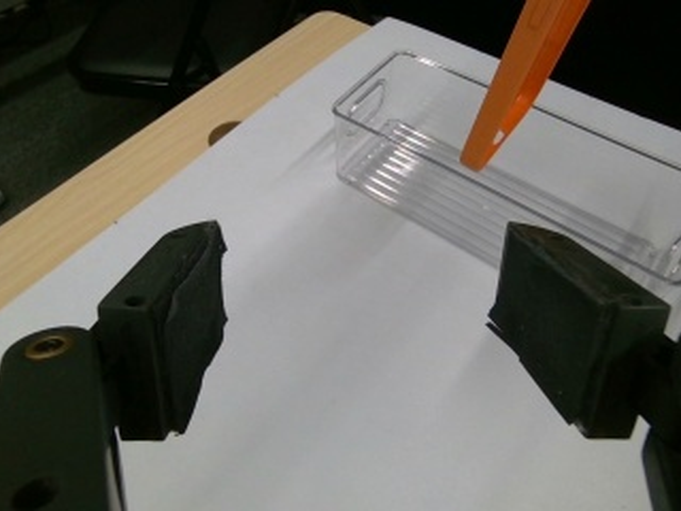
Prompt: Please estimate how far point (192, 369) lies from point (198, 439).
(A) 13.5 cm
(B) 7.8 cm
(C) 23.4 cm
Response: (C)

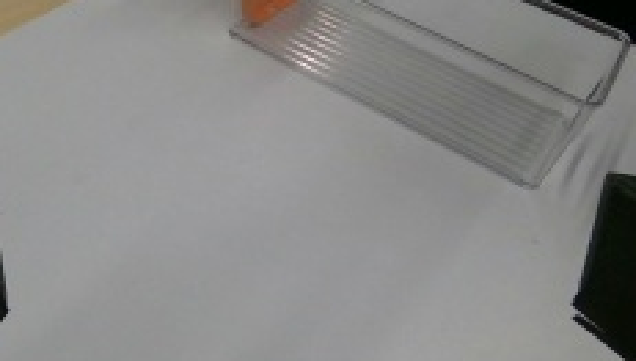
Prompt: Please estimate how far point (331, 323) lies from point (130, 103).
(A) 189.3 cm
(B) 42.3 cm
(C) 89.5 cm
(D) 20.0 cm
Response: (D)

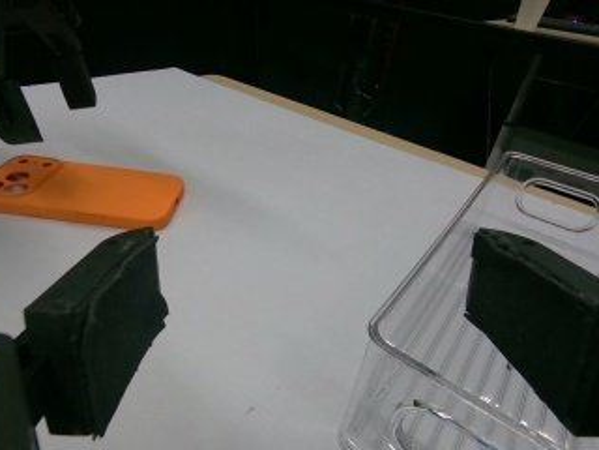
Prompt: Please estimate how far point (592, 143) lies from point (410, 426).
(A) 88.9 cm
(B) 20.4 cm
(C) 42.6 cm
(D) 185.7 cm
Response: (D)

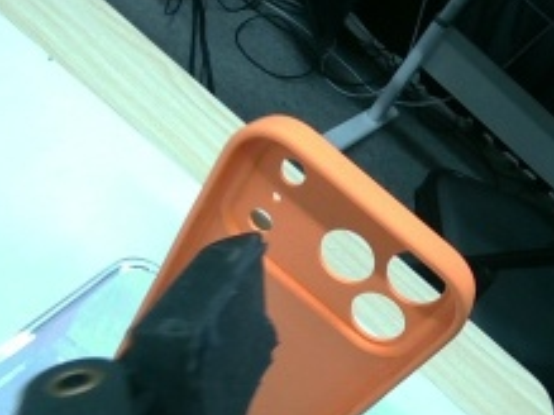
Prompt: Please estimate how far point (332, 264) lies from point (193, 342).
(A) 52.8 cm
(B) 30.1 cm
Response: (B)

